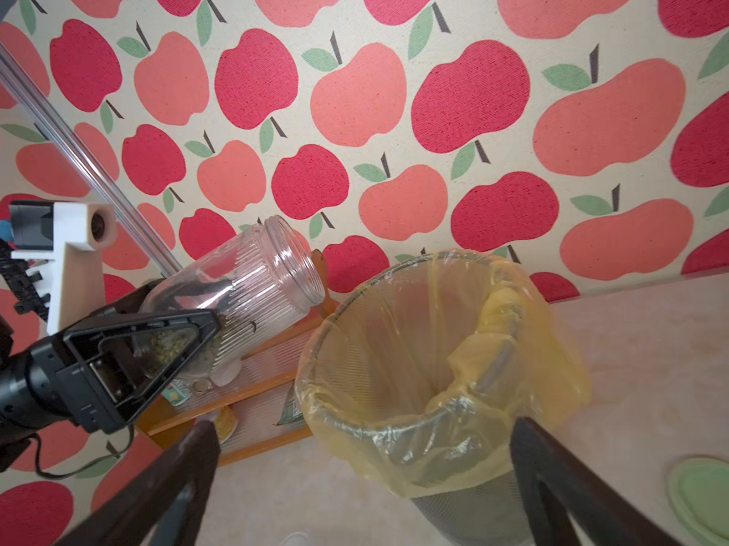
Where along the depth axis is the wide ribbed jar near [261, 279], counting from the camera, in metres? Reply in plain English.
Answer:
In camera coordinates, the wide ribbed jar near [261, 279] has a depth of 0.213 m.
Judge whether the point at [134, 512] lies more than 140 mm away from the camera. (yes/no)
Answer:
No
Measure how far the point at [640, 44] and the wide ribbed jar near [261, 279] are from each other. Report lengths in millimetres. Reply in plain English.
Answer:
The point at [640, 44] and the wide ribbed jar near [261, 279] sit about 582 mm from each other.
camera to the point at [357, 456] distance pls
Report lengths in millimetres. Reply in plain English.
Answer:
From the viewpoint of this photo, the point at [357, 456] is 273 mm away.
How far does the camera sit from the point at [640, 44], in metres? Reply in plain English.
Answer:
From the lens, the point at [640, 44] is about 0.418 m away.
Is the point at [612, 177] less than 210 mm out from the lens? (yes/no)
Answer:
No
